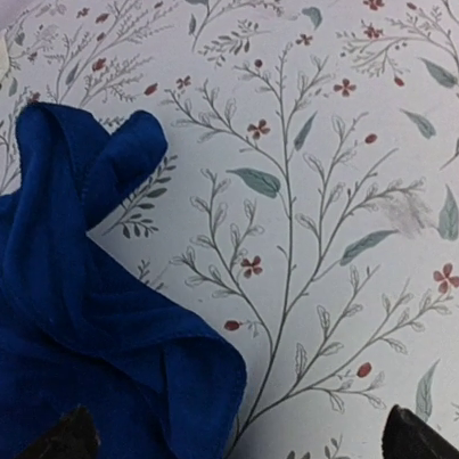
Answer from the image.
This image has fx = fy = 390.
### How far to the side of the end effector does the blue towel seen at (52, 332) lie? Answer in a sentence.
The sideways correction needed to align the end effector with the blue towel seen at (52, 332) is 0.096 metres left.

### Give the along-axis distance from the fingertip plane to the blue towel seen at (52, 332). Answer in a sentence.
Measured along the approach axis, the fingertips are short of the blue towel seen at (52, 332) by 0.079 metres.

